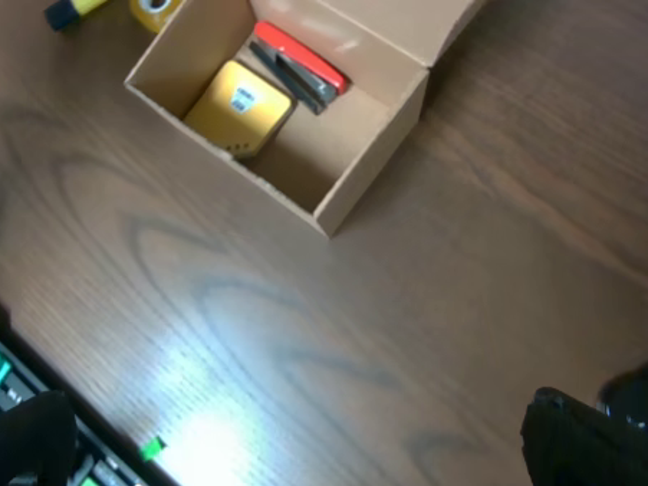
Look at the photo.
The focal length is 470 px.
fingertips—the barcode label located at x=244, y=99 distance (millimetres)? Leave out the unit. 387
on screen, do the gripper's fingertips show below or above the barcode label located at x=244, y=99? below
